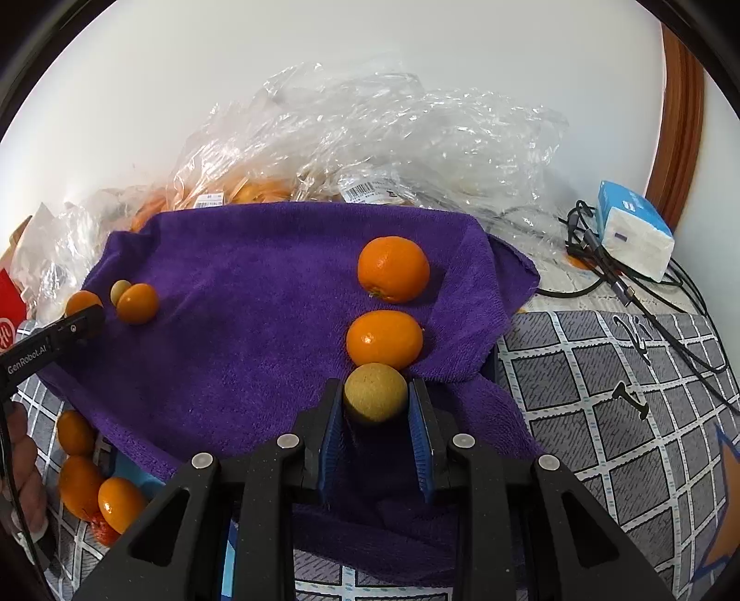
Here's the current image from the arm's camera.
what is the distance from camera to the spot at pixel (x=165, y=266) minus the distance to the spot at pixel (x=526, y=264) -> 3.7 cm
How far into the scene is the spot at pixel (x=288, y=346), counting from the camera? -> 15.4 cm
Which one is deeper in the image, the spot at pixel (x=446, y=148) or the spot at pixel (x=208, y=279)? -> the spot at pixel (x=446, y=148)
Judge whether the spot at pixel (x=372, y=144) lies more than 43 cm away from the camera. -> no
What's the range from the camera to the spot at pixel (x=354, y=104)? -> 24.8 cm
